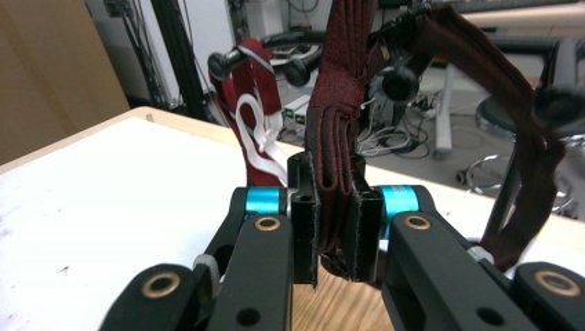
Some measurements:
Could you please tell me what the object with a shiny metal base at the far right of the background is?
It looks like a stool with a round dark seat and a chrome base.
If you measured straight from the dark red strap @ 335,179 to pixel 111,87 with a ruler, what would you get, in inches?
81.1
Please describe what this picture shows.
A black two-jaw gripper with blue bands pinches a dark red fabric strap over a white-topped table edged in wood, with more fabric draped on a dark rack and cables and a stool in the background.
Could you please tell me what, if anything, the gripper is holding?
The gripper is holding a folded dark red fabric strap between its jaws.
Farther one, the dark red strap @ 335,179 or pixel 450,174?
pixel 450,174
